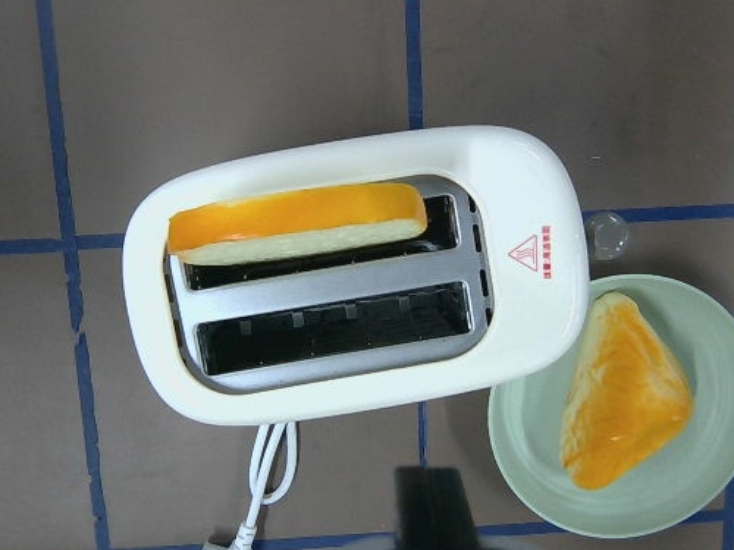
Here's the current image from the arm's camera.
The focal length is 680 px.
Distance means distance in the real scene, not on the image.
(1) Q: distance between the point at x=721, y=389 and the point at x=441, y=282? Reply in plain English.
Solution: About 11.6 in apart.
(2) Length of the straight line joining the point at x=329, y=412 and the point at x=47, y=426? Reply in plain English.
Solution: Just about 10.9 in.
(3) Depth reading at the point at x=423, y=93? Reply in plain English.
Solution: It's roughly 18.1 in from the lens.
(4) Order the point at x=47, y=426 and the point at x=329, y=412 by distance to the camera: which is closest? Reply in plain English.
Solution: The point at x=329, y=412 is closest.
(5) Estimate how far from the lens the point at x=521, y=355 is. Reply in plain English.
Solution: Estimated at 12.7 in.
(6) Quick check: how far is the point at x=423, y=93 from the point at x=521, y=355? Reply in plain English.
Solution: Approximately 8.5 in.
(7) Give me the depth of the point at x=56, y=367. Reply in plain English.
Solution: Roughly 19.3 in.
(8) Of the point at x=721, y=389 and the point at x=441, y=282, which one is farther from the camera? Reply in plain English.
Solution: The point at x=721, y=389 is farther.
